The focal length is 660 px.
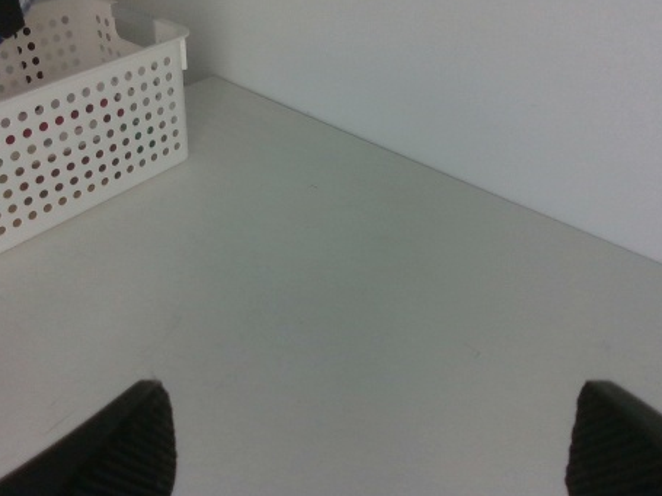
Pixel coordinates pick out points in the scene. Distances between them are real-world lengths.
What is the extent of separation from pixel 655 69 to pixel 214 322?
0.42 metres

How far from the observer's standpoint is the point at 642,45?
0.54 meters

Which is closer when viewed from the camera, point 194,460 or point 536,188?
point 194,460

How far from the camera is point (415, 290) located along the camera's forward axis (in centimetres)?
59.1

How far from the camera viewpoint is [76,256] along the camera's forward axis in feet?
2.01

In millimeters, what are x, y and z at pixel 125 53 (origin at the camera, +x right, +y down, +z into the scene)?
(-237, -225, 763)

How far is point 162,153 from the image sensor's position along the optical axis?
0.72 meters

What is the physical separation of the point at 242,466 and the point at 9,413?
17.3cm

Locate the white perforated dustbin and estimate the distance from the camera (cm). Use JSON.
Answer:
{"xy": [48, 118], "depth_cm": 57.3}

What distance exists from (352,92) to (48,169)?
1.132 ft

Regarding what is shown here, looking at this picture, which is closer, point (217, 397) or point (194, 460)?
point (194, 460)

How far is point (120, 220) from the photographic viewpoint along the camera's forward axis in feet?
2.17

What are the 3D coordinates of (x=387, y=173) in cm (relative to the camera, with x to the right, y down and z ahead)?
(6.5, -8.5, 75.1)

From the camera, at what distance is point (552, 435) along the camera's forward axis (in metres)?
0.47

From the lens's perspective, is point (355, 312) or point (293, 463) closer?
point (293, 463)

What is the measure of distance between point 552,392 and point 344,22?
0.45 m

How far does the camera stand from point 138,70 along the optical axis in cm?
63.4

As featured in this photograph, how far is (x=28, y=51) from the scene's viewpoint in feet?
2.40
